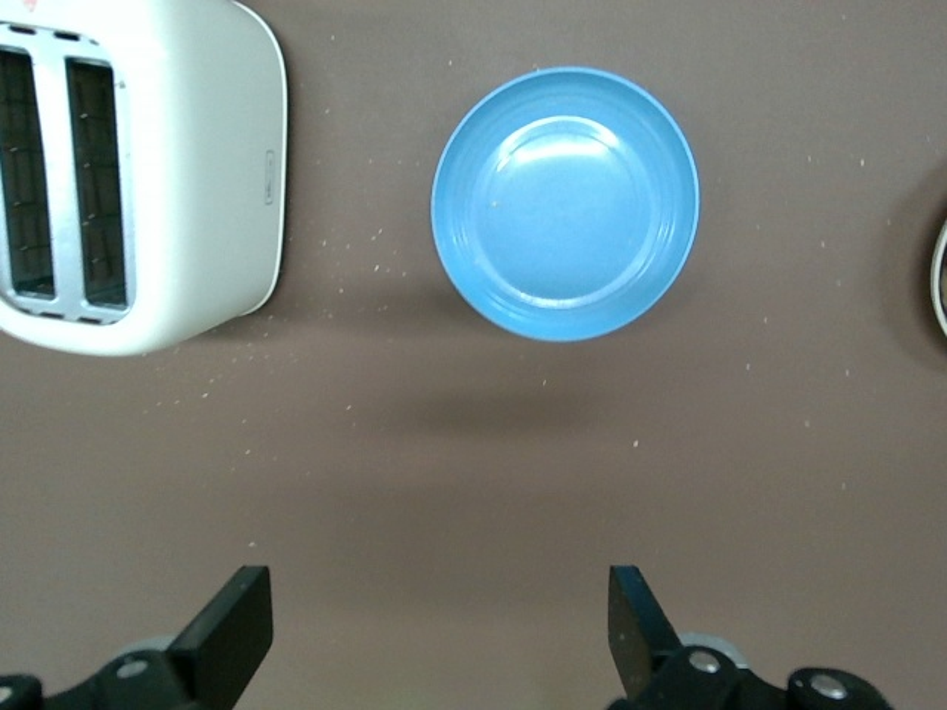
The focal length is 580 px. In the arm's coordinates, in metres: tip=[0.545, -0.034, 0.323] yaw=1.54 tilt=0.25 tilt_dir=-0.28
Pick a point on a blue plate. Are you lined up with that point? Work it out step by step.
Blue plate: pixel (567, 195)
Spot straight below the gripper: (490, 313)
Offset right in the picture ≈ 0.059 m
Offset up in the picture ≈ 0.087 m
Picture right, in the arm's axes = (cos(yaw), sin(yaw)) = (cos(1.54), sin(1.54)) = (0.031, 1.000)
Picture up, in the arm's axes = (-sin(yaw), cos(yaw)) = (-1.000, 0.031)
Move = offset right · picture right + offset up · picture up = 0.059 · (0.031, 1.000) + 0.087 · (-1.000, 0.031) = (-0.085, 0.062) m
Goal = tip + move = (0.545, -0.034) + (-0.085, 0.062) = (0.460, 0.028) m
Distance to move = √((-0.085)² + 0.062²) = 0.105 m
Lined up (within 0.02 m)? 0.105 ≥ 0.02, so no
